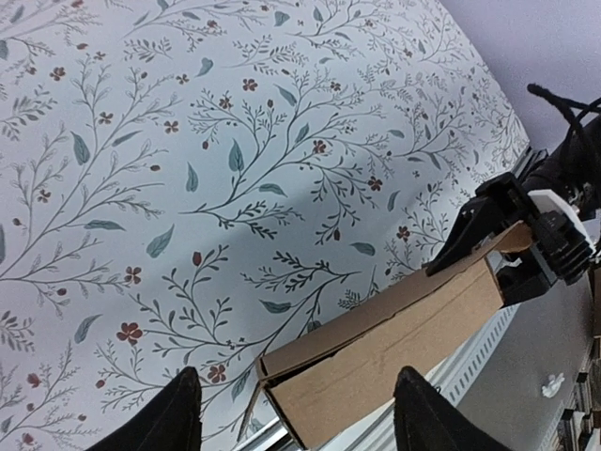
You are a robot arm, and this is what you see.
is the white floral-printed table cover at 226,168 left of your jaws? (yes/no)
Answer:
Yes.
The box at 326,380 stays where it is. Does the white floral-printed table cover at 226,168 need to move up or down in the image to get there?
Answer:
Down.
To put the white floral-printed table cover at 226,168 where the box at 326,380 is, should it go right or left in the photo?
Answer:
Right.
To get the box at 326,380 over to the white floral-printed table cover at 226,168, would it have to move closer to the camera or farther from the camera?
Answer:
Farther.
